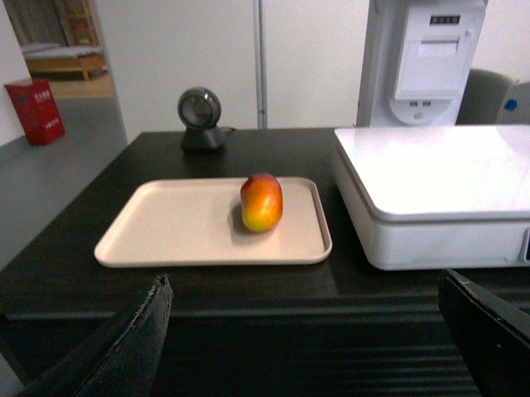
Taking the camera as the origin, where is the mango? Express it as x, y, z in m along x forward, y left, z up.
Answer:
(0.443, 0.017, 0.004)
